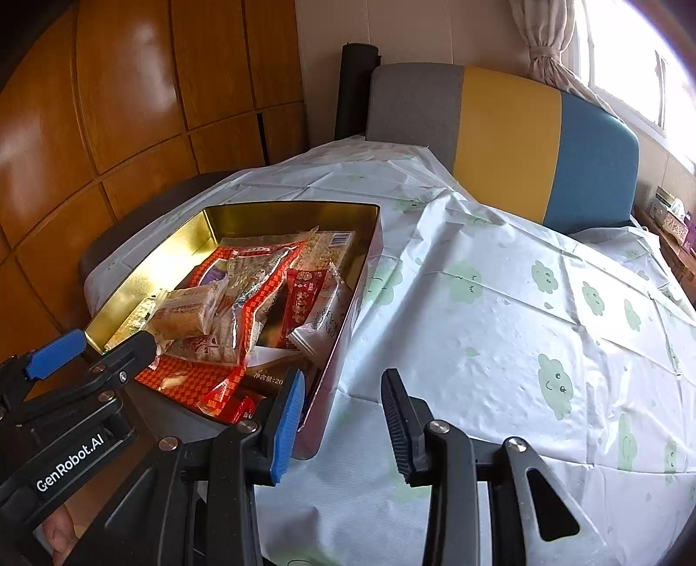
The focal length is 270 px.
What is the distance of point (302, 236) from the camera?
0.311 meters

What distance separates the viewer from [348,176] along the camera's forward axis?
527 millimetres

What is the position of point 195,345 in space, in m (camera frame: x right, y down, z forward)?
(-0.129, 0.036, 0.209)

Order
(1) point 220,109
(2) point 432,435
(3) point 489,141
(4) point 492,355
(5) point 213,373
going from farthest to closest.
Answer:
(1) point 220,109, (3) point 489,141, (4) point 492,355, (5) point 213,373, (2) point 432,435

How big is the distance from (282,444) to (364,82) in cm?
127.6

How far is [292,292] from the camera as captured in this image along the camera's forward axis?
226 millimetres

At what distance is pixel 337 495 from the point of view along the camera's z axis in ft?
0.470

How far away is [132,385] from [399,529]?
280 millimetres

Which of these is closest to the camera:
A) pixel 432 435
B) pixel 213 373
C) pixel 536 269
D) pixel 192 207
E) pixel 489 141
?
pixel 432 435

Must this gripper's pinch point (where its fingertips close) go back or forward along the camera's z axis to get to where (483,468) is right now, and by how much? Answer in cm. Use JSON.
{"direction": "back", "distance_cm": 6.7}

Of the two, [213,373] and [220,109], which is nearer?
[213,373]

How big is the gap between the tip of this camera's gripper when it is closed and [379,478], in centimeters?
8.4

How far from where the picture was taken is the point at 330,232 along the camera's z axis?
0.305m

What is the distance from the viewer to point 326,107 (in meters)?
1.182

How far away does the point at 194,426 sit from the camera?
18.5cm

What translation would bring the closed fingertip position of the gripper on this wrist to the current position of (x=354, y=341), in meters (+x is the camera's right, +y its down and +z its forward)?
(0.010, -0.004, 0.105)

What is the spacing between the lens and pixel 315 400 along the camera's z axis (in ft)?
0.458

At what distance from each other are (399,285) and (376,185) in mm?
290

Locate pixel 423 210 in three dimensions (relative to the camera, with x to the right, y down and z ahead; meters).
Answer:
(0.125, -0.142, 0.378)

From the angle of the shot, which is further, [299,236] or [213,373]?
[299,236]

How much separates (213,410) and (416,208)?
1.258 ft

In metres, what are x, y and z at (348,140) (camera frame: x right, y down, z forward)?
(0.024, -0.623, 0.883)

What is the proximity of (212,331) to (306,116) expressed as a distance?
153.1 cm

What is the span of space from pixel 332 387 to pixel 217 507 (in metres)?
0.138

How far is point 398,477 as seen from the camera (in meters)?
0.146

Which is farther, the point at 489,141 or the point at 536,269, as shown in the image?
the point at 489,141

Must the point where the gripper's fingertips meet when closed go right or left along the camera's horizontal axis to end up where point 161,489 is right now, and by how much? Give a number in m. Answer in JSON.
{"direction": "left", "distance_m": 0.048}
